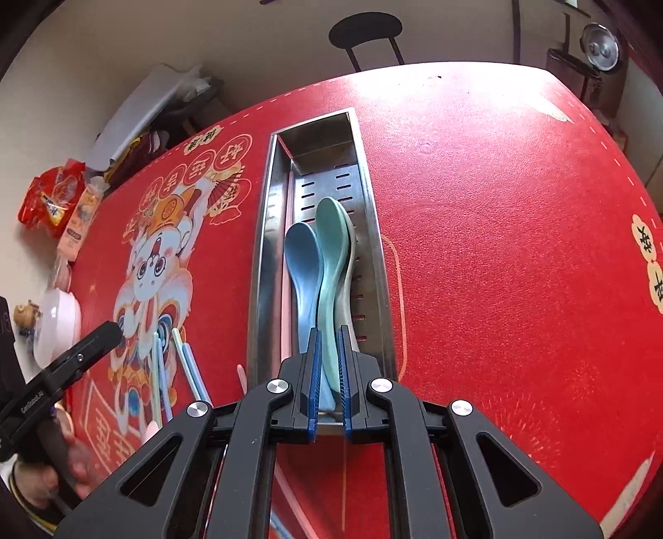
How far are the spot at (153, 183) and the spot at (284, 199) from each other?
[A] 22.5 centimetres [B] 39.3 centimetres [C] 68.5 centimetres
[B]
Camera-to-spot at (269, 83) range?
[A] 89.7 centimetres [B] 48.7 centimetres
[A]
Quick one: depth of the spot at (149, 363)?
[A] 9.0 centimetres [B] 24.7 centimetres [C] 14.9 centimetres
[B]
Report the point-to-point distance between the spot at (361, 300) and the spot at (149, 363).
[A] 124.7 centimetres [B] 270.0 centimetres [C] 26.6 centimetres [D] 57.6 centimetres
[C]
Depth-wise, the spot at (361, 300) or the spot at (492, 91): which comes first?
[A] the spot at (492, 91) [B] the spot at (361, 300)
[B]
How far does the spot at (272, 272) lie from the point of view of this shot?
[A] 20.0 centimetres [B] 11.5 centimetres
[A]
